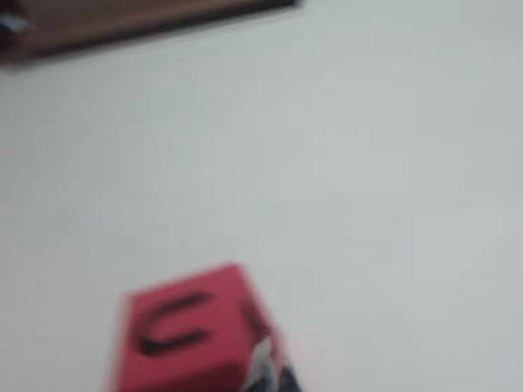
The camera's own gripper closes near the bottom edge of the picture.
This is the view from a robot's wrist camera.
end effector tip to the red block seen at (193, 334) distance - 0.158 m
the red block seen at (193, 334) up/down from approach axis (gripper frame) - 0.110 m down
